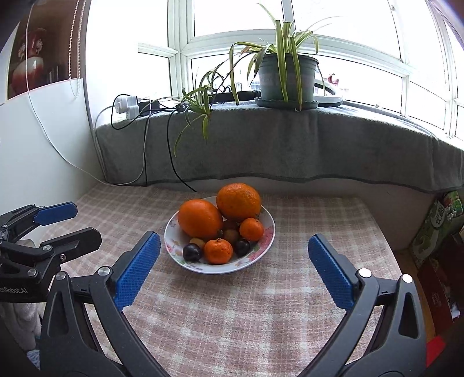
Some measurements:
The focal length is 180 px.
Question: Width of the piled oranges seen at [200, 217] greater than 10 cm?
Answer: no

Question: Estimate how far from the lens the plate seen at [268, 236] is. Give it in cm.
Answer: Estimated at 26.0 cm.

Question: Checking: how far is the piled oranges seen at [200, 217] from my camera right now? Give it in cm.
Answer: That's 26.6 cm.

